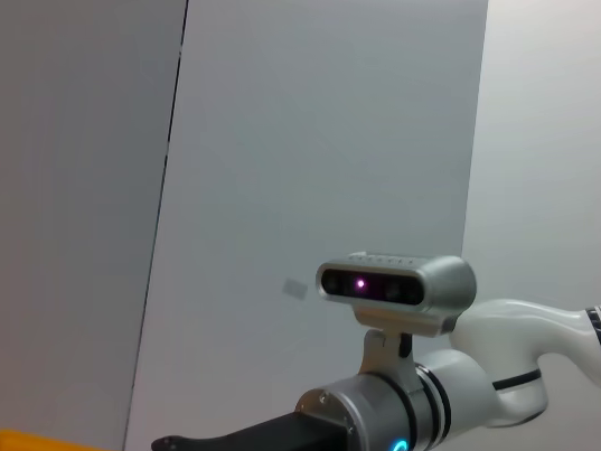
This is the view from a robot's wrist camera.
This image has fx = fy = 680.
less depth (the surface at (44,56) vs the surface at (307,260)) ... The surface at (44,56)
real distance the surface at (413,47) to the surface at (377,110) ... 91mm
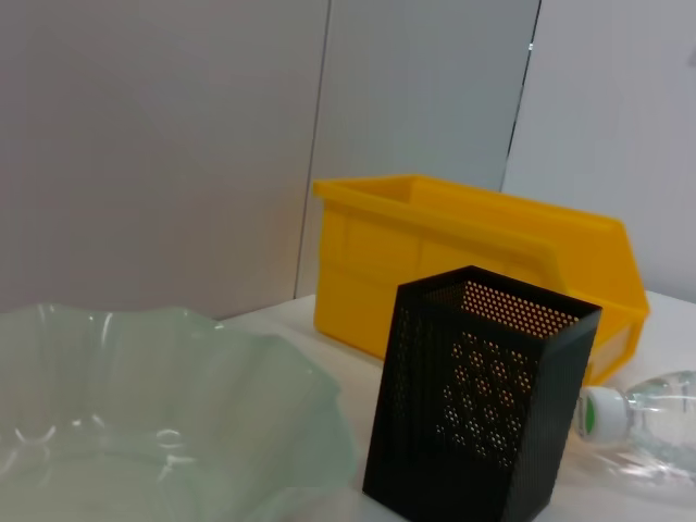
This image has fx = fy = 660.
less depth (the surface at (363,211) vs the surface at (41,174)) ... The surface at (41,174)
real distance the surface at (52,506) to the surface at (367,499) ... 142mm
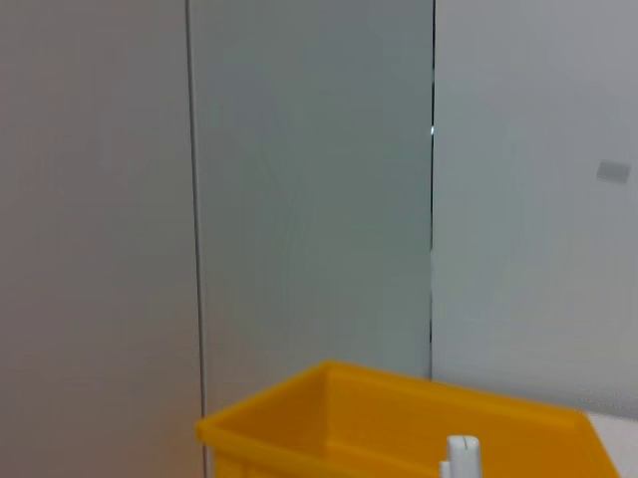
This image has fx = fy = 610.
less depth (the surface at (152,14) vs the surface at (343,167)) ... The surface at (152,14)
real distance the surface at (314,204) to the surface at (579,436) ... 269mm
